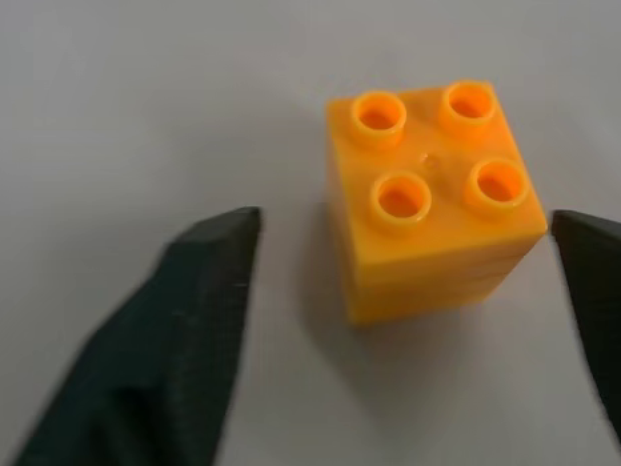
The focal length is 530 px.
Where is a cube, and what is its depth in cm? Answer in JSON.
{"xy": [431, 196], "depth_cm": 9.4}
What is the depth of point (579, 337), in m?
0.09
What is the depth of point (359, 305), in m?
0.10
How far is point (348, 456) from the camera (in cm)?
9.8
